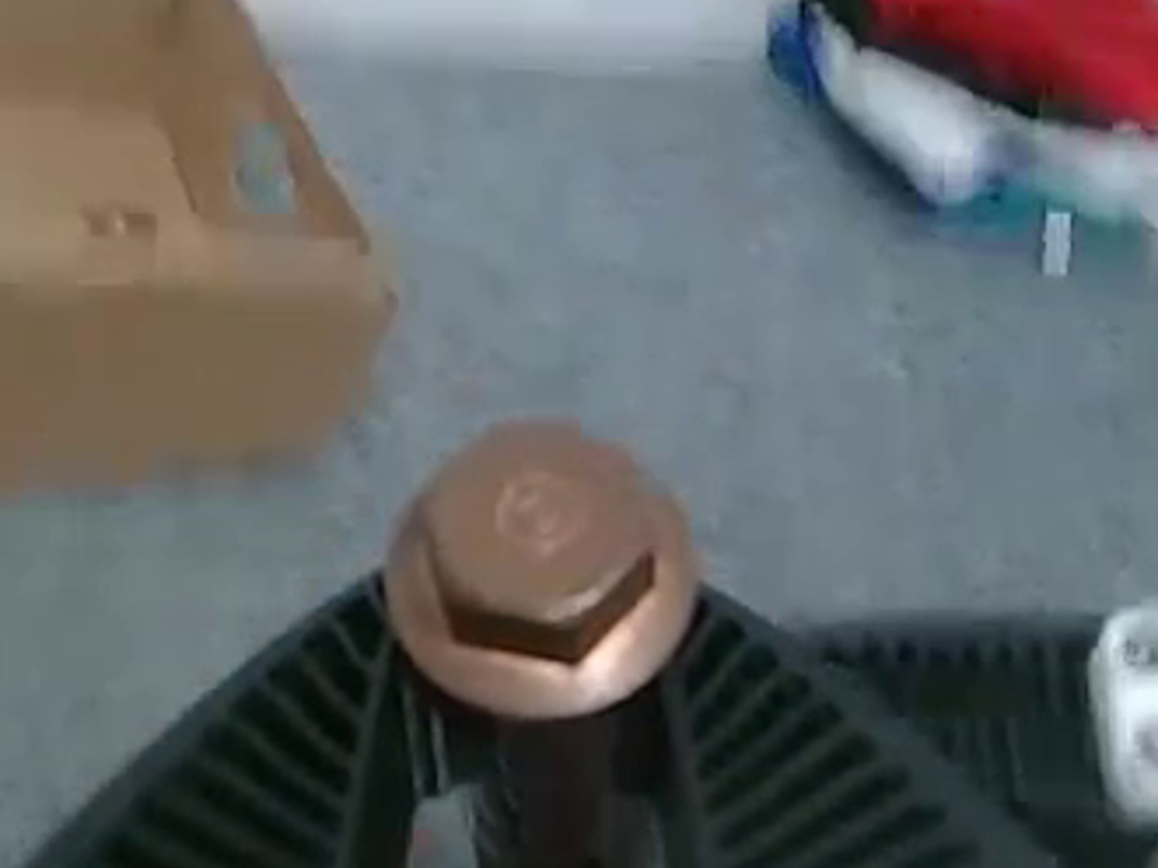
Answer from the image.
Prompt: A hand reaching in from which edge of the photo is less likely to knock the cardboard box seen at (64, 257), right or left?
[A] left
[B] right
Response: B

Prompt: A person stands in front of the camera, facing it. Which of their hands, right or left, is nearer to the cardboard box seen at (64, 257)?
[A] right
[B] left
Response: A

